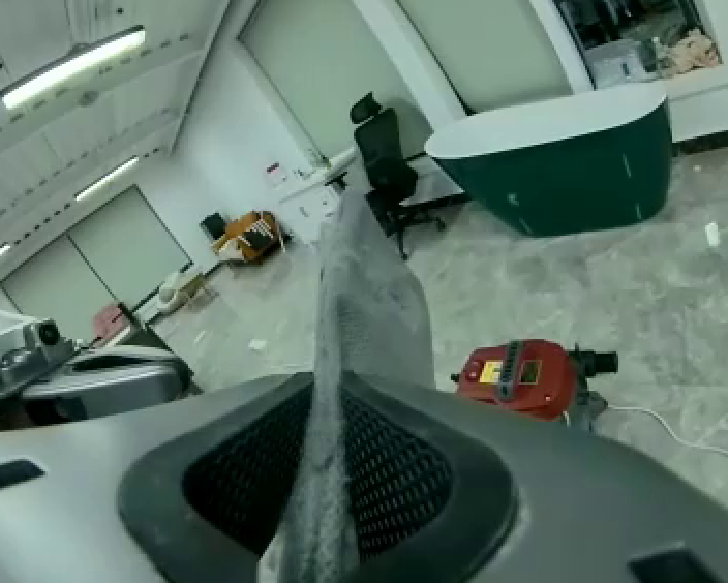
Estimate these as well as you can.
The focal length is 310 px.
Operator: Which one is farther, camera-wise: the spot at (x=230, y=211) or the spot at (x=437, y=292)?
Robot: The spot at (x=230, y=211).
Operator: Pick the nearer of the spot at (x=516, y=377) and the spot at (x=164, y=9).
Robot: The spot at (x=516, y=377).
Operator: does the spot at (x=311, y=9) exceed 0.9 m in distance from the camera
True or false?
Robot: True.
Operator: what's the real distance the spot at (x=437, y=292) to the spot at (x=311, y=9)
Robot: 2.57 m.
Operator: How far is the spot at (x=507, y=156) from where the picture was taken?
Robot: 1.33 m.
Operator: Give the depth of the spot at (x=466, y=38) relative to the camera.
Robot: 1.67 m.
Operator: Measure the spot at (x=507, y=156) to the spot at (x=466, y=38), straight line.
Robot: 1.13 m.
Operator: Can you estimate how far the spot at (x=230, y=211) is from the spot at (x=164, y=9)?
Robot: 4.07 m.
